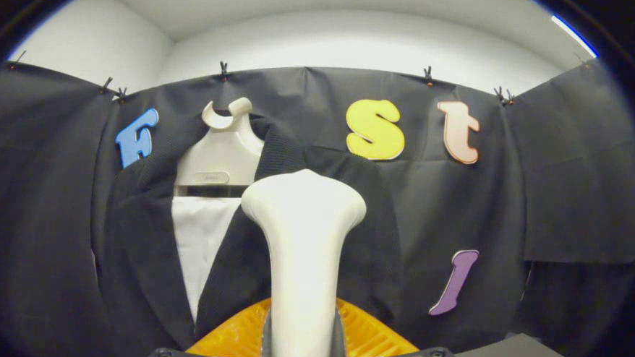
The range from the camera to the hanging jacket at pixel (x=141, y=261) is 19.4 cm.
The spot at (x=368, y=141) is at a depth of 73.2 cm.
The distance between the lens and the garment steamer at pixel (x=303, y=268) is 11.3 cm.
